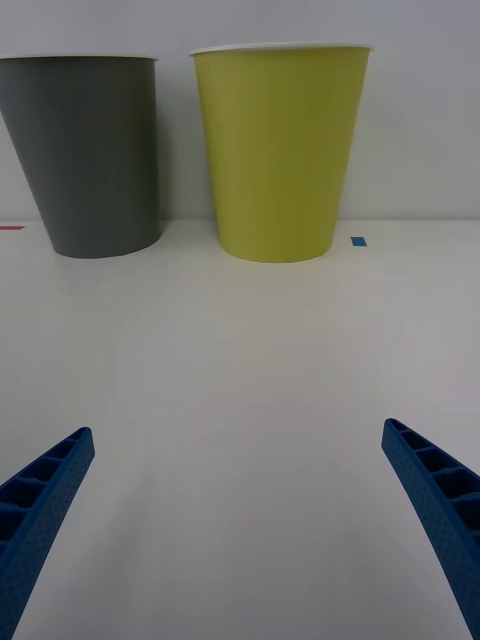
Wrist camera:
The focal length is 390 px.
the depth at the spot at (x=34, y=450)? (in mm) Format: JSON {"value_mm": 251}
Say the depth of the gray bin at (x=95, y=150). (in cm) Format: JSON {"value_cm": 45.1}
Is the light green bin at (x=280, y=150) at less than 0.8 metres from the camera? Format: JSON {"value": true}
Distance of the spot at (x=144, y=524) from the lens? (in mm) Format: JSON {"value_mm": 207}
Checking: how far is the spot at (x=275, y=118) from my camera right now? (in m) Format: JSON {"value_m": 0.397}
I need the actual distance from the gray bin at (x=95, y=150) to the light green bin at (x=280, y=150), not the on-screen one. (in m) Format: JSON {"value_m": 0.214}
